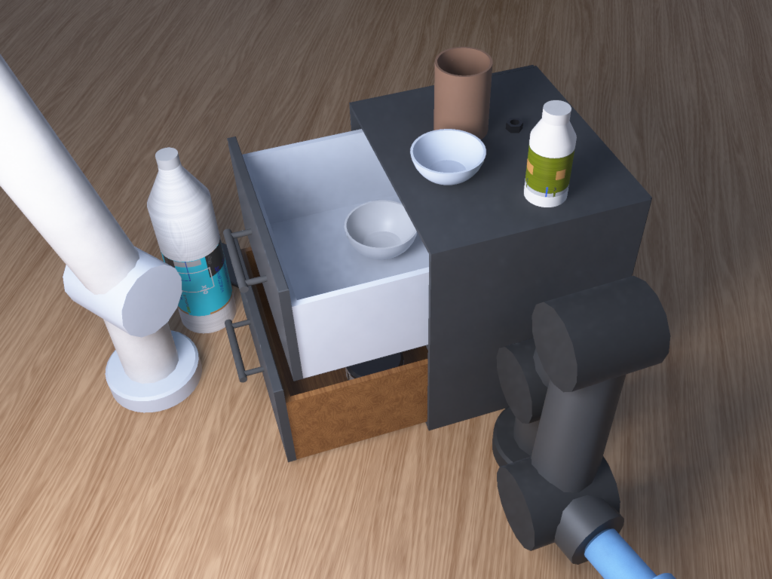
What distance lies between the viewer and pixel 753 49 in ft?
6.040

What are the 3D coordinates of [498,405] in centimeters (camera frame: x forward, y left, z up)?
(117.1, -15.9, -16.3)

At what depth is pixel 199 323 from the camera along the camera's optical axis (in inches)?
50.53

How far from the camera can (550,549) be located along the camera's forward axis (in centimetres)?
103.2

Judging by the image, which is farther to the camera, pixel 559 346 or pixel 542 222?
pixel 542 222

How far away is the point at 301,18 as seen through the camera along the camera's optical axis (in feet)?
6.560

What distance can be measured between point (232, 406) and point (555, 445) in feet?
1.661

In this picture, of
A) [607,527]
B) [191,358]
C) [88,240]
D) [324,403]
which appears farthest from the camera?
[191,358]

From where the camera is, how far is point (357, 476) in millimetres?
1112

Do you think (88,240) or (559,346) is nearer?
(559,346)

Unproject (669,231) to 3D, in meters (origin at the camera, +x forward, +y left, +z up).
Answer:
(1.432, -0.489, 0.099)

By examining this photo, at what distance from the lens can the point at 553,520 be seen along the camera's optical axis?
90.0 cm

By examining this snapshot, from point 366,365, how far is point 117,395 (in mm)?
356

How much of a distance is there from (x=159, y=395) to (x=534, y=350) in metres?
0.538

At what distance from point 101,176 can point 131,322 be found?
627 mm

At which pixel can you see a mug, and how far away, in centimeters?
[463, 92], 100.5 centimeters

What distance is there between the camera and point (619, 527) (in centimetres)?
91.8

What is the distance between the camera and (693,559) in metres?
1.017
